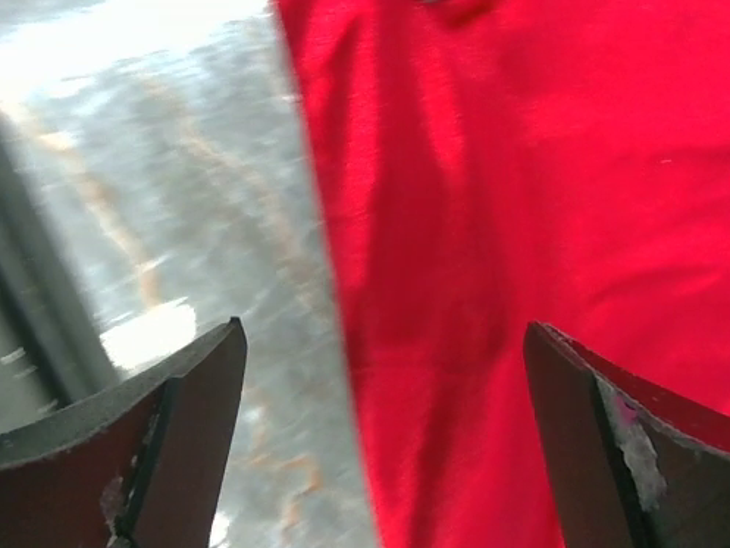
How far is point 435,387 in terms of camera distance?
0.192 metres

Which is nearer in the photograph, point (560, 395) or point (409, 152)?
point (560, 395)

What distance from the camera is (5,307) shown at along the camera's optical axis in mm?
171

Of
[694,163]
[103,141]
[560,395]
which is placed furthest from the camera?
[694,163]

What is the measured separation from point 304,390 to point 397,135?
85 mm

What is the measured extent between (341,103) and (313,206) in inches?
1.23

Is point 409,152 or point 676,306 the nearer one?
point 409,152

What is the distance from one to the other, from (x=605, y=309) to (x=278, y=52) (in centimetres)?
13.4

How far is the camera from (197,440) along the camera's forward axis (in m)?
0.115

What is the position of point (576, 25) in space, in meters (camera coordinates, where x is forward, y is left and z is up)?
(0.169, -0.064, 0.075)

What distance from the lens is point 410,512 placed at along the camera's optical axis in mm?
202

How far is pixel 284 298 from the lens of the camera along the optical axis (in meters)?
0.179

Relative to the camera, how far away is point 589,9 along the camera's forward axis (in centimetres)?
16.8

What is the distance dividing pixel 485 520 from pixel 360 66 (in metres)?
0.160

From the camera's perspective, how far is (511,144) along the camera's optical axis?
175 mm

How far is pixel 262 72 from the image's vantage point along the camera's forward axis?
16.3cm

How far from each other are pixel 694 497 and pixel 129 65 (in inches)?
6.38

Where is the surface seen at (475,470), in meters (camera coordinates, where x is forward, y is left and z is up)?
(0.201, -0.039, -0.069)

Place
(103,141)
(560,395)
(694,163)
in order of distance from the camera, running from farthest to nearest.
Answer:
(694,163) → (103,141) → (560,395)

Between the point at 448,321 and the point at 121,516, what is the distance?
0.122m

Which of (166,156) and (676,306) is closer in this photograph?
(166,156)

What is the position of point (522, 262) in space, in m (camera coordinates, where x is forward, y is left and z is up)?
(0.185, -0.051, 0.004)

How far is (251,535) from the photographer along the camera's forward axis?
19.8cm
